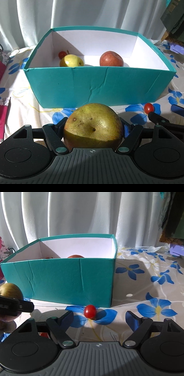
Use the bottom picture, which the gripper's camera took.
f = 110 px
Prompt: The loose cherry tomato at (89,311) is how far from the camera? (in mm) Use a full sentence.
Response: From the lens, the loose cherry tomato at (89,311) is about 191 mm away.

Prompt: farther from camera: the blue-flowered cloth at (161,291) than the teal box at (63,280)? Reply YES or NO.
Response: YES.

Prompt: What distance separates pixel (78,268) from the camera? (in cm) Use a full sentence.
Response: The camera sees pixel (78,268) at a depth of 16.9 cm.

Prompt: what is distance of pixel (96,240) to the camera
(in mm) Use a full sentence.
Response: The z-distance from the camera to pixel (96,240) is 331 mm.

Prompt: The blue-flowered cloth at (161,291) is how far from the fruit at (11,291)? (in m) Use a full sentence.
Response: The actual distance between the fruit at (11,291) and the blue-flowered cloth at (161,291) is close to 0.342 m.

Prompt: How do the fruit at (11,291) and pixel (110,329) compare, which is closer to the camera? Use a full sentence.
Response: Between the fruit at (11,291) and pixel (110,329), the one closer to the camera is the fruit at (11,291).

